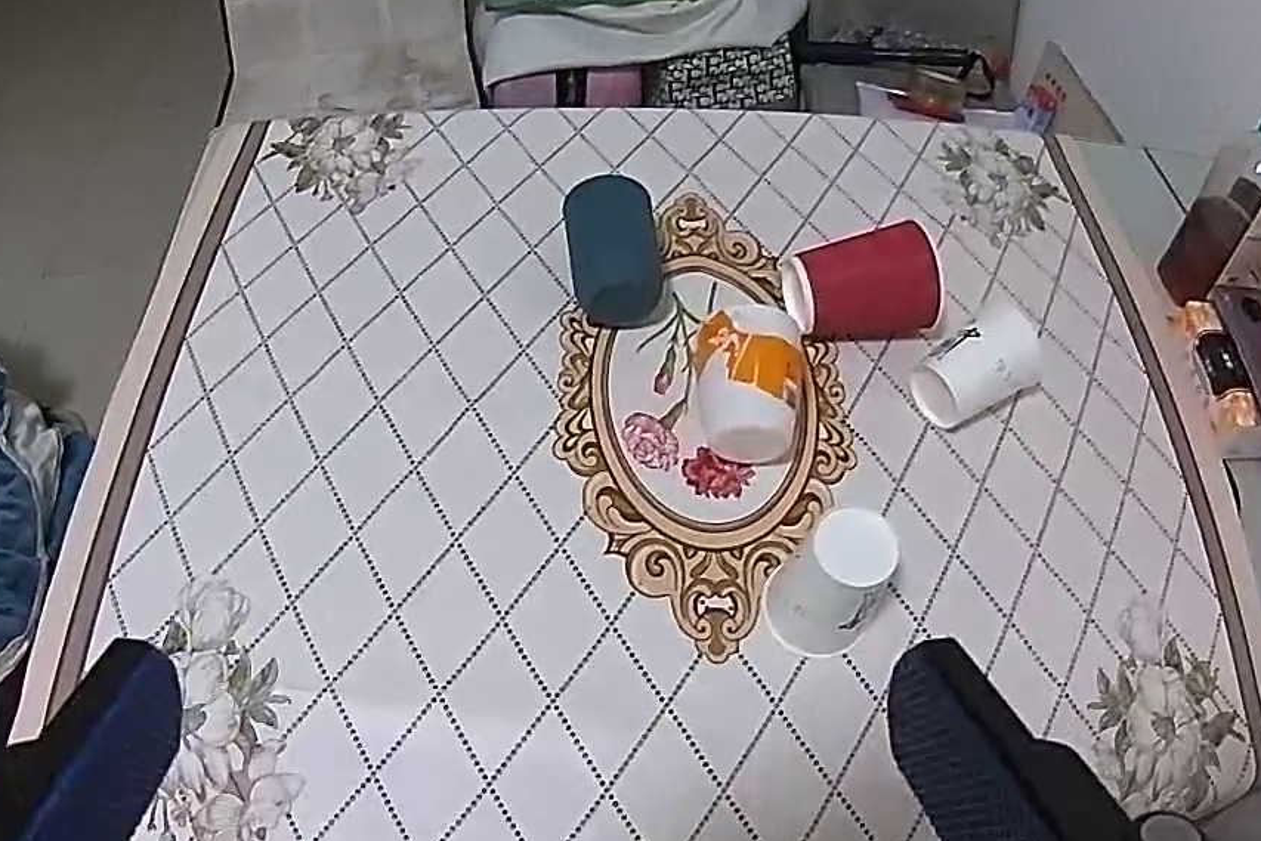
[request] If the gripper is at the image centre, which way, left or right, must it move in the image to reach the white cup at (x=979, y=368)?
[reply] right
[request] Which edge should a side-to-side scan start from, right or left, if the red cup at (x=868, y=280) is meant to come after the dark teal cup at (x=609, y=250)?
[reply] left
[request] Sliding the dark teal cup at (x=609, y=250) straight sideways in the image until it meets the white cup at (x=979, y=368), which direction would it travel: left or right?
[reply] right
